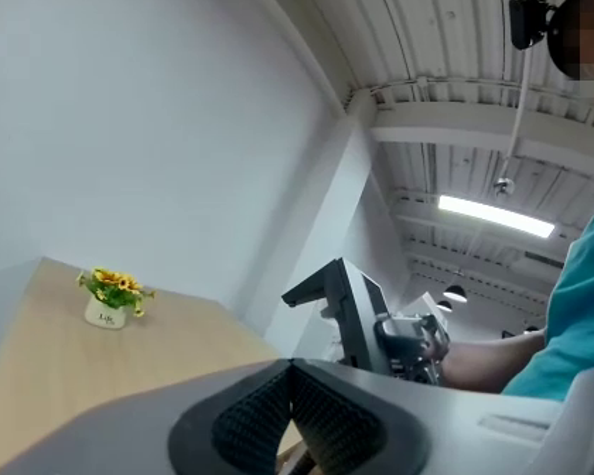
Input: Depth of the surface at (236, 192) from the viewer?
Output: 114.5 cm
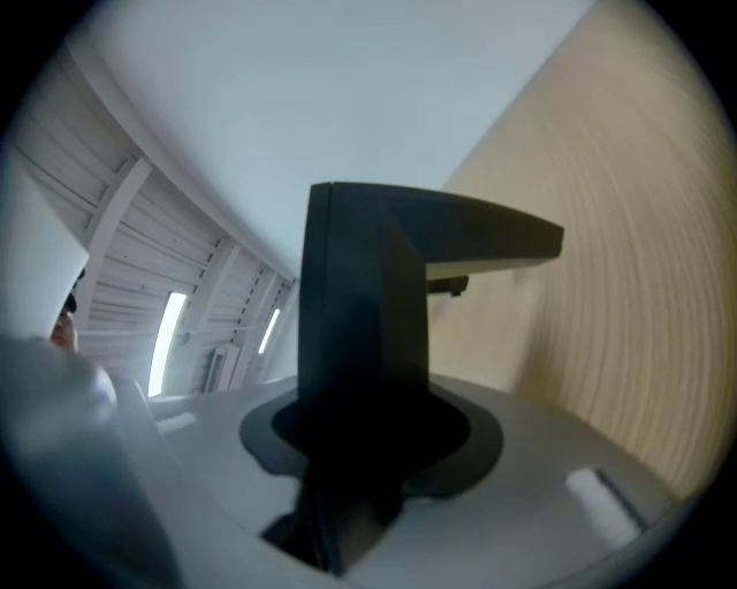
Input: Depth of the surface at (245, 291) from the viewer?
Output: 302.7 cm
